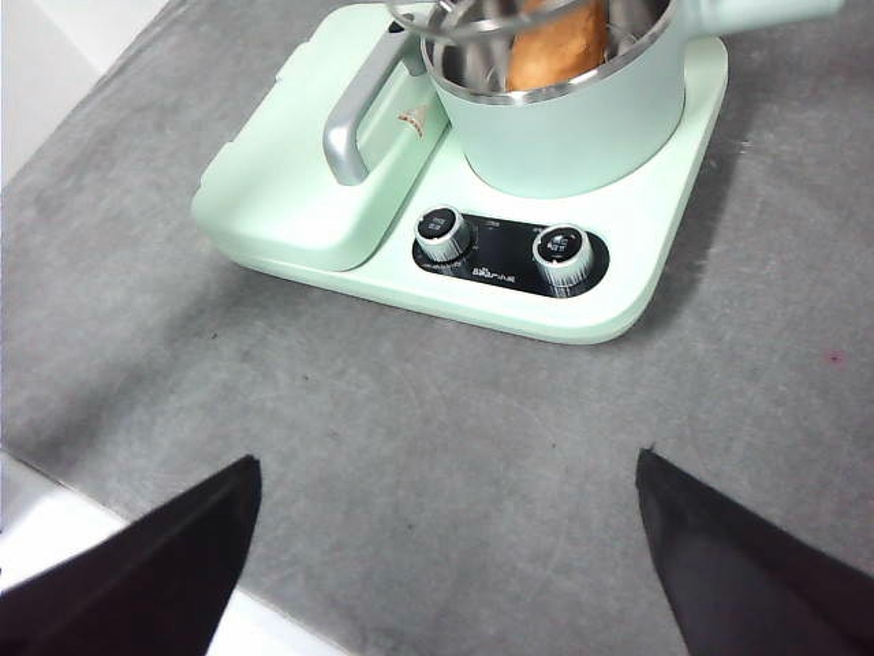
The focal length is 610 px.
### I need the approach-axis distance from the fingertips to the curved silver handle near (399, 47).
36 centimetres more.

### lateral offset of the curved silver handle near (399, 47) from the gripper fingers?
For the curved silver handle near (399, 47): 3 centimetres to the left.

